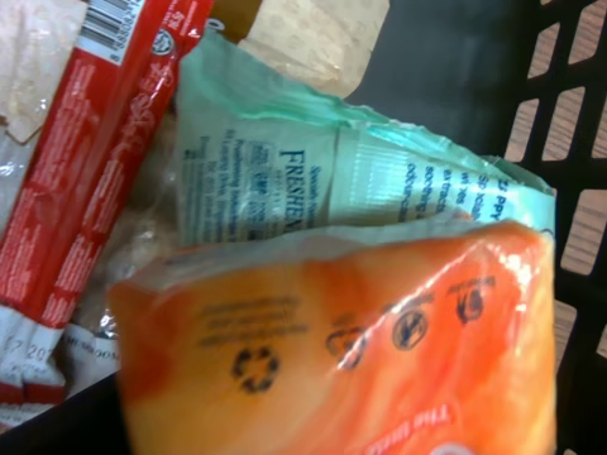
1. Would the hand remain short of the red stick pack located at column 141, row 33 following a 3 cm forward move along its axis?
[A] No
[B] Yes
B
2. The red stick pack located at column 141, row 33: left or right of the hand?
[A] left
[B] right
A
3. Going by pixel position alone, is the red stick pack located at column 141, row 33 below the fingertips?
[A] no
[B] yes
A
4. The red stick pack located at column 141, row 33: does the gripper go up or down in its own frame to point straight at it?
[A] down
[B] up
B
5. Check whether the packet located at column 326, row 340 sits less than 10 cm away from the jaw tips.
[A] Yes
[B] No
A
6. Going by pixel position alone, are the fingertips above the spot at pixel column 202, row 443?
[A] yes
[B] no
A
